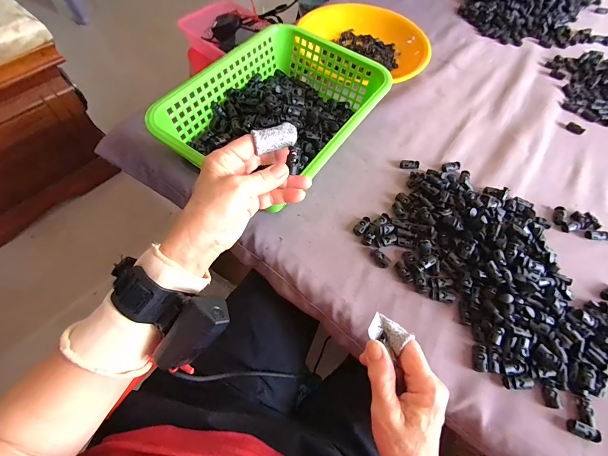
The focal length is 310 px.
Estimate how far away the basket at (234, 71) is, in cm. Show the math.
Endpoints: (150, 105), (377, 104)
Real size: about 32.8 cm
Size in pixels = sqrt((377 - 150)^2 + (105 - 104)^2) = 227 px
Distance = focal length * real size / size in pixels = 310 * 32.8 / 227 = 44.8 cm
